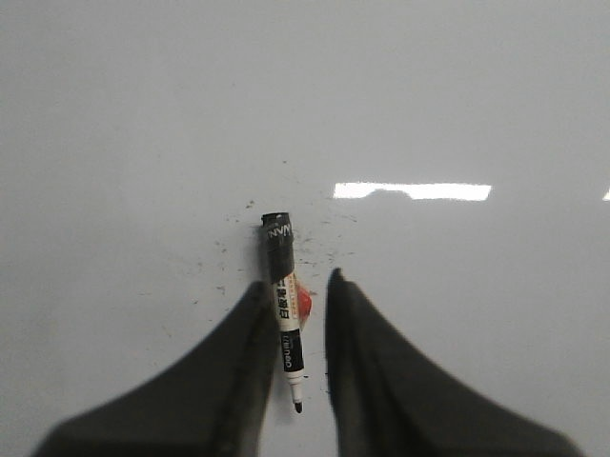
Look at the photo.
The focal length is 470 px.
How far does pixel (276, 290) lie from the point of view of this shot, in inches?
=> Approx. 13.0 inches.
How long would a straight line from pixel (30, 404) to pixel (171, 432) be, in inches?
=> Approx. 15.0 inches.
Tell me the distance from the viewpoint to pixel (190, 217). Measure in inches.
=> Approx. 13.7 inches.
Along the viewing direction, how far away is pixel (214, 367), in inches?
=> Approx. 3.1 inches.
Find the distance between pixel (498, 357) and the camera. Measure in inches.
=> Approx. 14.2 inches.
